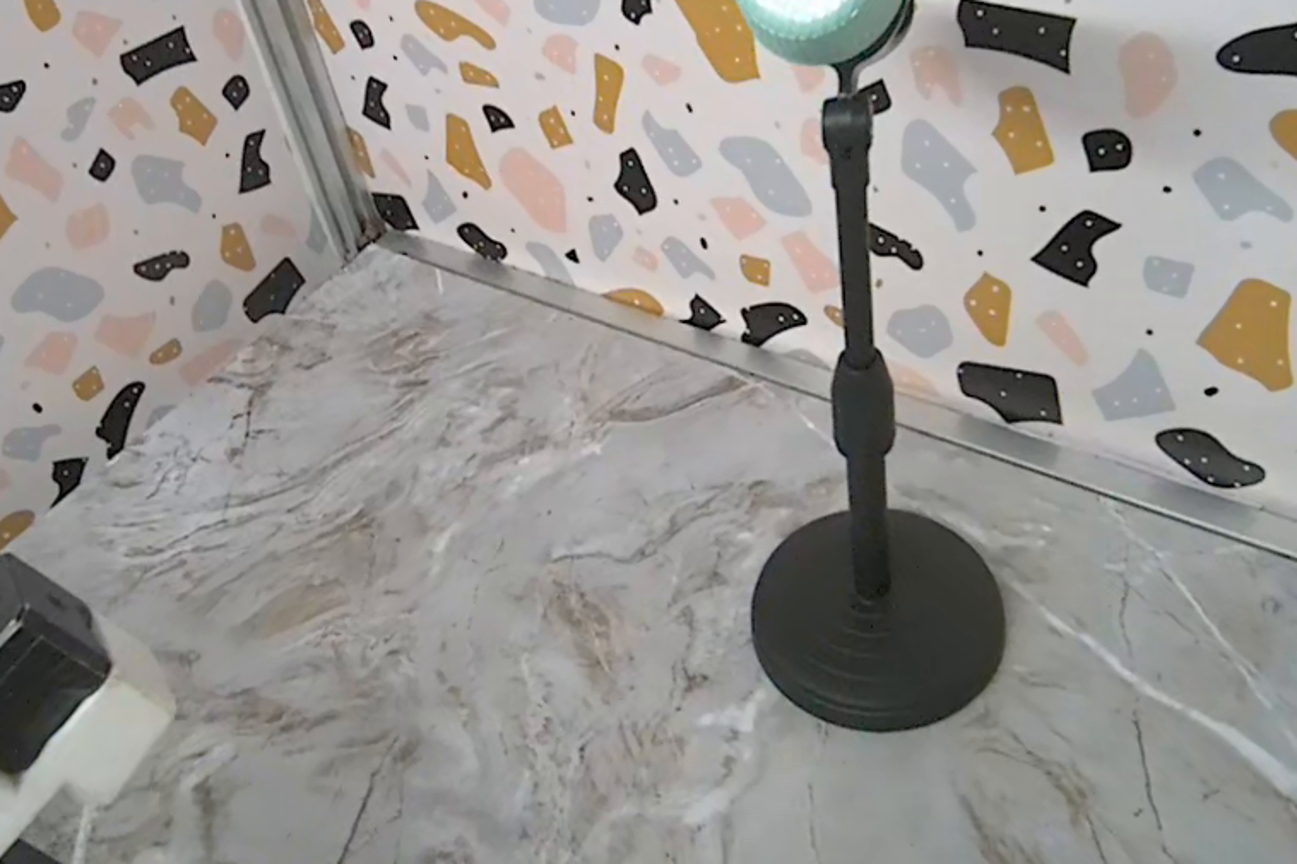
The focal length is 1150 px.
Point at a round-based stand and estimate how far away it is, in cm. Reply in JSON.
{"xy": [876, 664], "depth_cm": 51.3}
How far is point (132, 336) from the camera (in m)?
0.836
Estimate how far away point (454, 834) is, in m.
0.516
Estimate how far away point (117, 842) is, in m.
0.554
